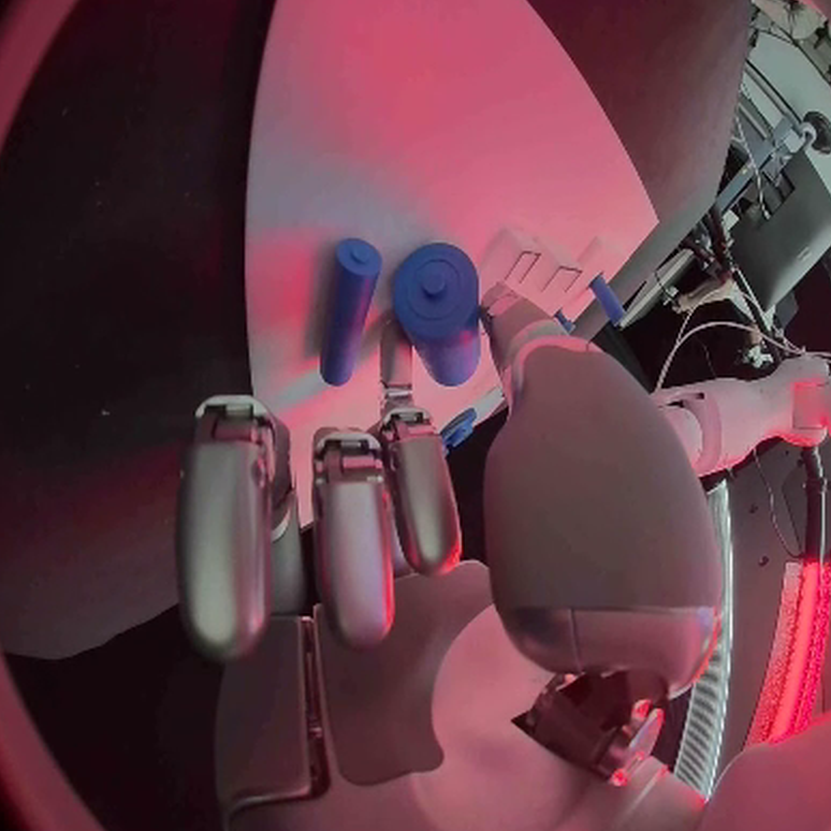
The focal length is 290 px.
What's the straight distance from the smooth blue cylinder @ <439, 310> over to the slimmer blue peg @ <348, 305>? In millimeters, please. about 38 millimeters
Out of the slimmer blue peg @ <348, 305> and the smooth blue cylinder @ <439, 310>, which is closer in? the slimmer blue peg
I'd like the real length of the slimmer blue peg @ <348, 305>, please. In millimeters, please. about 50 millimeters
